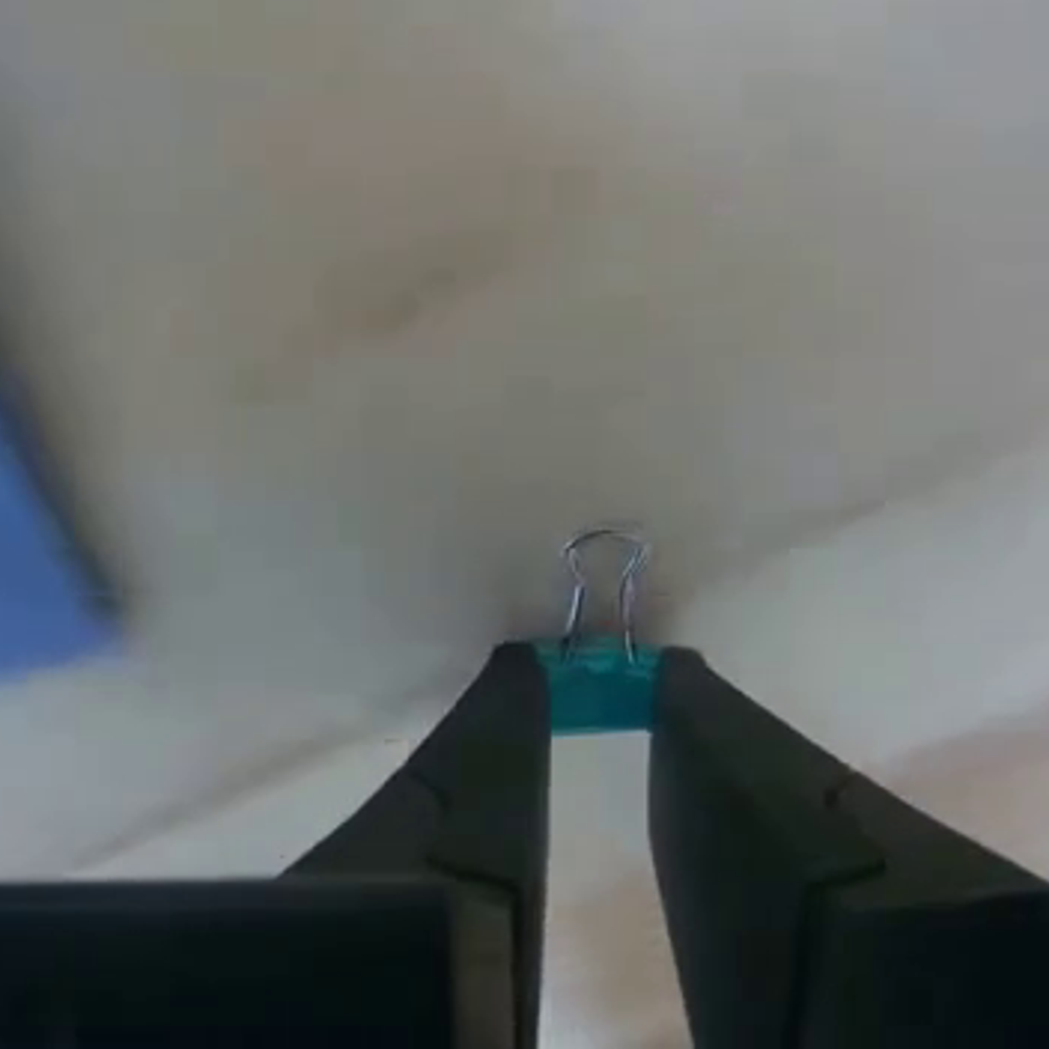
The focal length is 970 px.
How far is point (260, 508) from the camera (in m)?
0.093
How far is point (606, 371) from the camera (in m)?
0.091
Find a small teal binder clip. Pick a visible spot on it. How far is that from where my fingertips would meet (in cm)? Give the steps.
Where the fingertips would meet: at (601, 684), depth ≈ 10.9 cm
Small teal binder clip: at (600, 672), depth ≈ 10.4 cm
Ahead = object depth - fingertip depth = 10.4 - 10.9 = -0.5 cm
Right of the fingertips ≈ -0.1 cm
Down from the fingertips ≈ -0.2 cm
Distance = √(ahead² + right² + down²) = √((-0.5)² + (-0.1)² + (-0.2)²) = 0.5 cm
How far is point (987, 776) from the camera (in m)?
0.134
